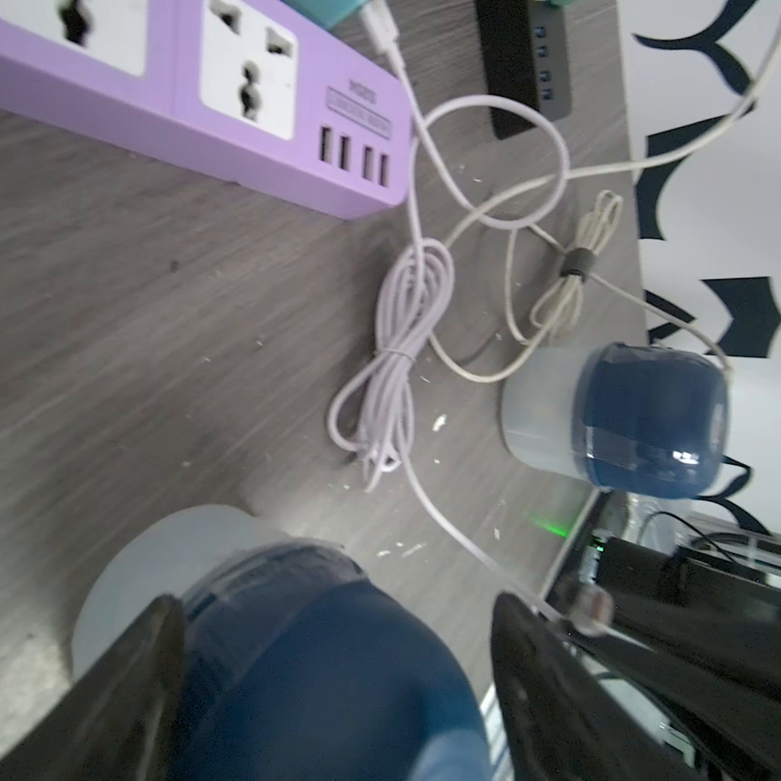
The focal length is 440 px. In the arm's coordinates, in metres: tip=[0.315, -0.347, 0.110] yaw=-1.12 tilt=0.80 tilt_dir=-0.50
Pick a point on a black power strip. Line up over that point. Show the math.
Black power strip: pixel (522, 25)
Spot straight below the gripper: (328, 623)
Offset right in the image ≈ 0.189 m
Offset up in the image ≈ 0.230 m
Image right, in the arm's axes = (cos(yaw), sin(yaw)) = (cos(-1.12), sin(-1.12)) = (0.436, -0.900)
Image up, in the arm's axes = (-sin(yaw), cos(yaw)) = (0.900, 0.436)
Move = offset right × image right + offset up × image up = 0.189 × (0.436, -0.900) + 0.230 × (0.900, 0.436) = (0.289, -0.070) m
New position = tip + move = (0.315, -0.347) + (0.289, -0.070) = (0.604, -0.417) m
Distance to move = √(0.289² + (-0.070)²) = 0.297 m
Lined up to begin with (within 0.02 m)? 0.297 ≥ 0.02, so no
